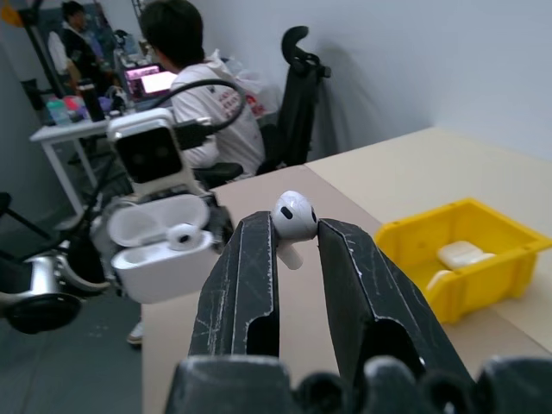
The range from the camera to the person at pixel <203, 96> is 106.4 cm.
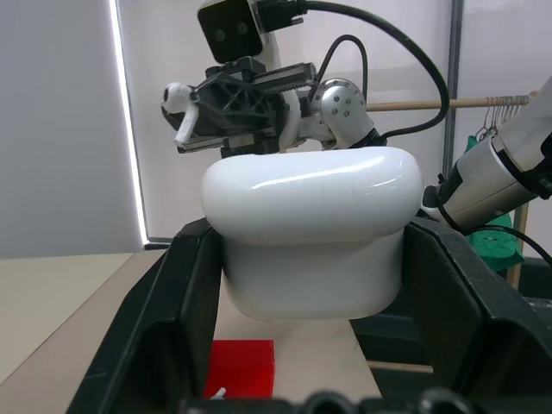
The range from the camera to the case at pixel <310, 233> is 7.9 cm.
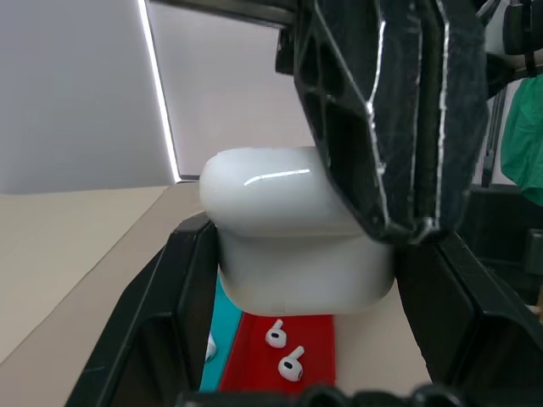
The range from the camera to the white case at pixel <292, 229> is 7.6 cm.
